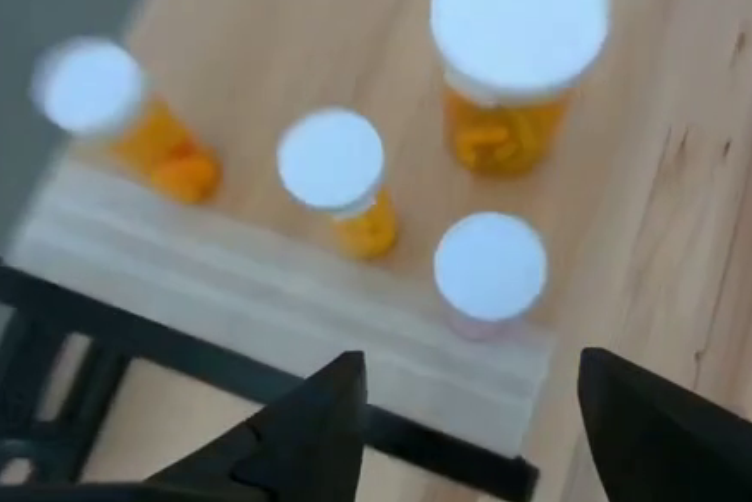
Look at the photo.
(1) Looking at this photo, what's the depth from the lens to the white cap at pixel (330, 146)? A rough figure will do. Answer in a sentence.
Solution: In this image, the depth of the white cap at pixel (330, 146) is roughly 142 mm.
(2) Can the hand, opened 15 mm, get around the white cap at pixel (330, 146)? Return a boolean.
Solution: false
